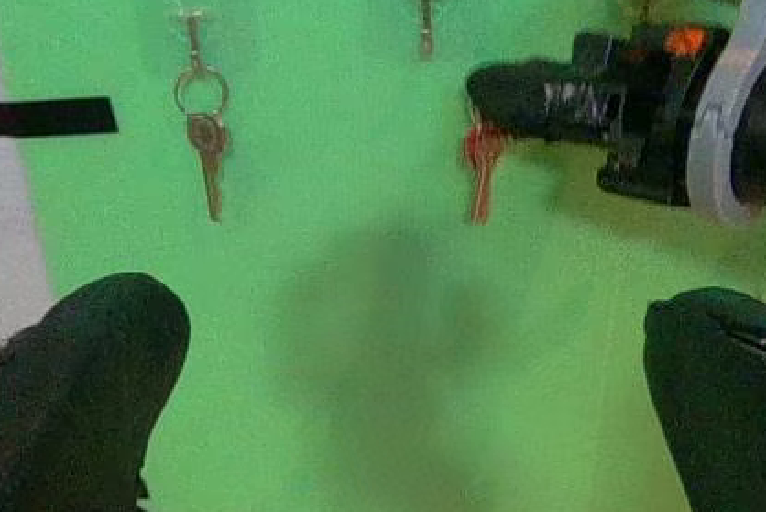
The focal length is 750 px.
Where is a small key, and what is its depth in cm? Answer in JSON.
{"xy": [206, 131], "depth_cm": 33.2}
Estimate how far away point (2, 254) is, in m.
0.37
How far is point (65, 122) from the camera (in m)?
0.34
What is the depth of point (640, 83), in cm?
24.3
